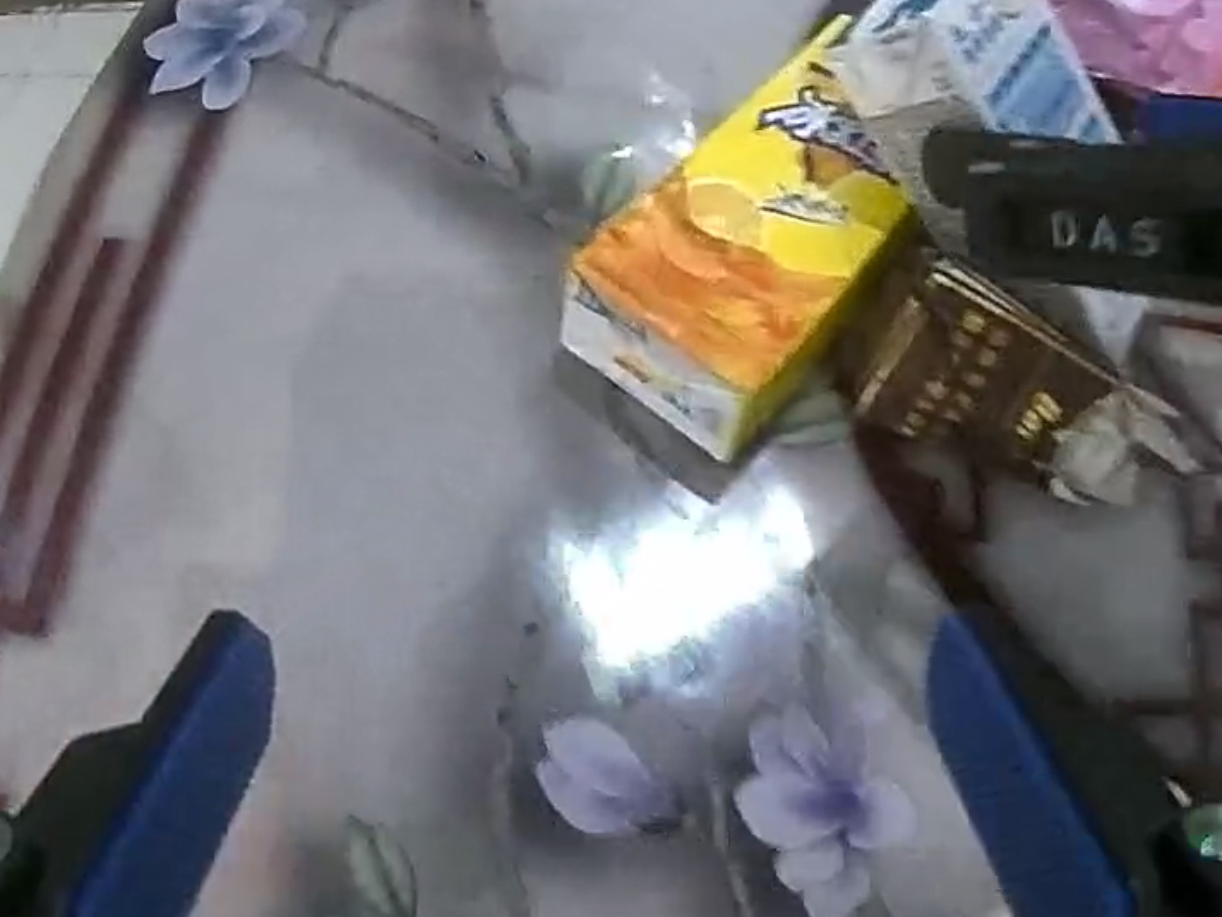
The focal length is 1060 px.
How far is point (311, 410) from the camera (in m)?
0.273
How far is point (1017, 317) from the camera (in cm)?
24.4
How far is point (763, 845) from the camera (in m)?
0.222
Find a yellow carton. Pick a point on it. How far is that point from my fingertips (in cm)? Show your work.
Where the fingertips would meet: pixel (604, 623), depth ≈ 13.1 cm
Yellow carton: pixel (720, 281), depth ≈ 25.4 cm
Forward = object depth - fingertip depth = 25.4 - 13.1 = 12.3 cm
Right of the fingertips ≈ 2.8 cm
Down from the fingertips ≈ -5.1 cm
Straight-line distance = sqrt(forward^2 + right^2 + down^2) = sqrt(12.3^2 + 2.8^2 + (-5.1)^2) = 13.6 cm
